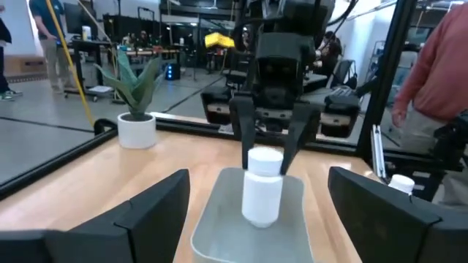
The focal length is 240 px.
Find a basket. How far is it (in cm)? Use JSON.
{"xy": [220, 226], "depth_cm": 38.2}
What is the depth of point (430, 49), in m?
1.281
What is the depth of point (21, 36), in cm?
436.4
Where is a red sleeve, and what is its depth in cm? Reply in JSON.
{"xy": [421, 71], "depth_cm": 132.0}
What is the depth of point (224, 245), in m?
0.347
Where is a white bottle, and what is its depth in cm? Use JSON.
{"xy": [262, 185], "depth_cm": 22.8}
